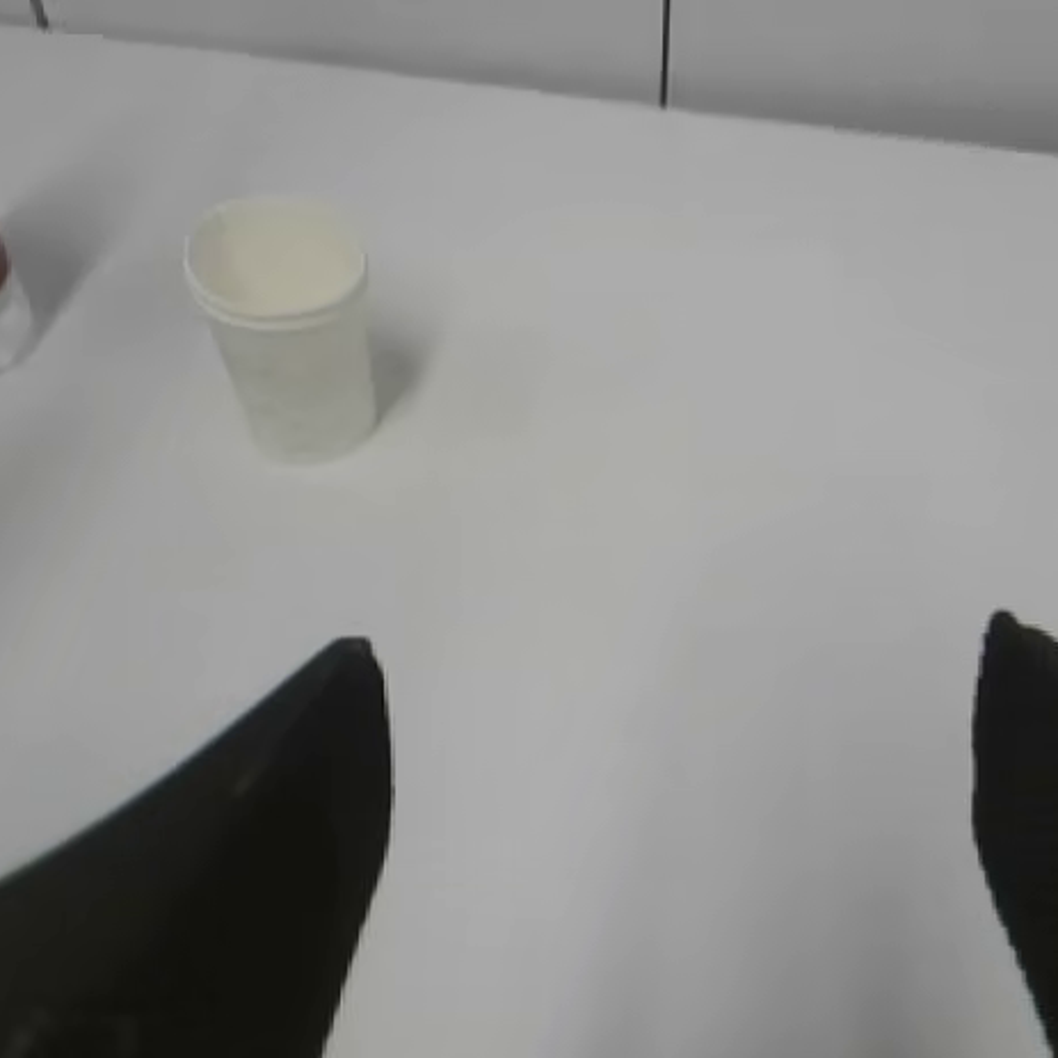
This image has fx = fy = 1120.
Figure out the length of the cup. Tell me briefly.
Physically, the cup is about 10.8 cm in length.

